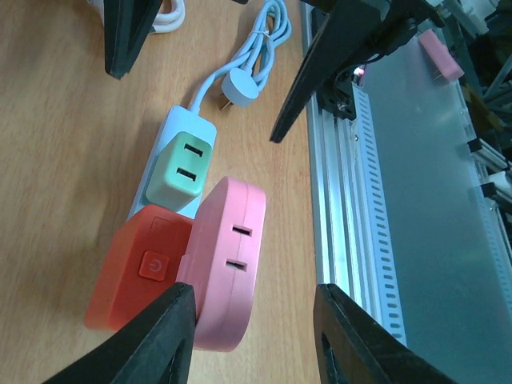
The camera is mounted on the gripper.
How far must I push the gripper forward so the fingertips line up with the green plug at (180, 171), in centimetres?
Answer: 10 centimetres in the pointing direction.
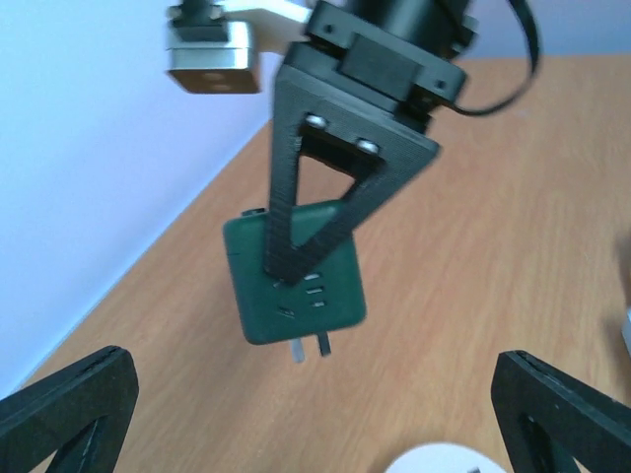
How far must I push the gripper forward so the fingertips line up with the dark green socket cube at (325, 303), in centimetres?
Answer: 6 centimetres in the pointing direction.
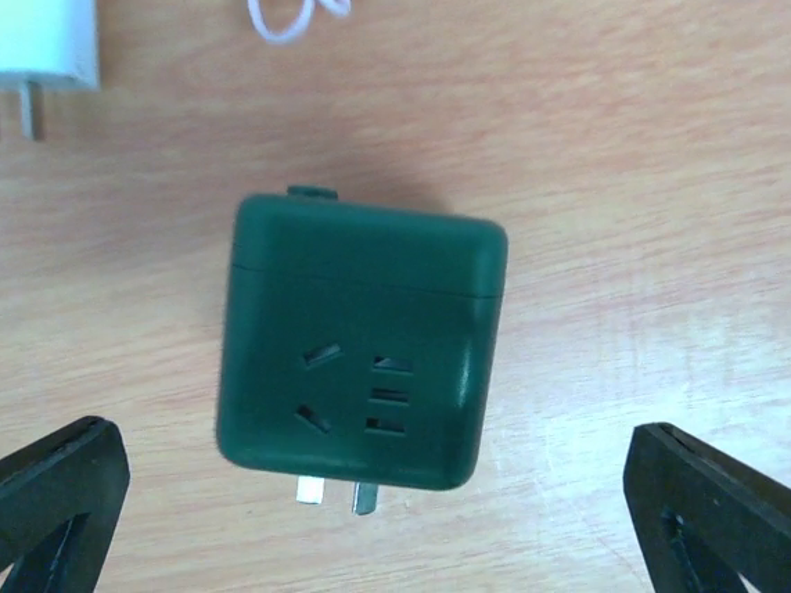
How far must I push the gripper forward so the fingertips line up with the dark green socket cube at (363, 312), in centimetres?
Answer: 2 centimetres in the pointing direction.
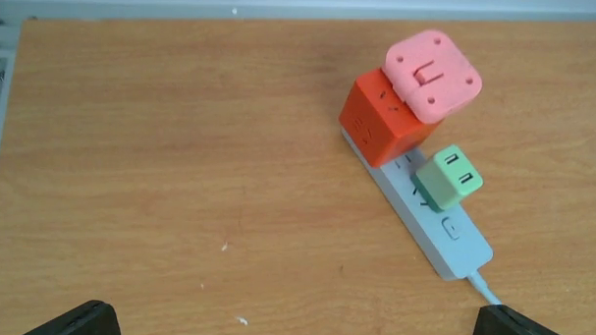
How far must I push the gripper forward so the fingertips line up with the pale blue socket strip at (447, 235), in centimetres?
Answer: 20 centimetres in the pointing direction.
